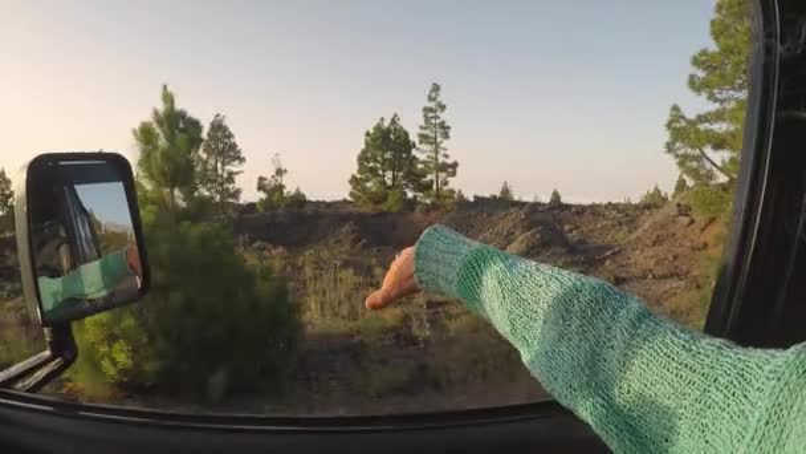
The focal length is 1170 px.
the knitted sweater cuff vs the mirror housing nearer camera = knitted sweater cuff
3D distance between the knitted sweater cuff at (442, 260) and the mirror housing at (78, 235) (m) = 0.62
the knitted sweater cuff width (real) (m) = 0.09
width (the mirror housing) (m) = 0.19
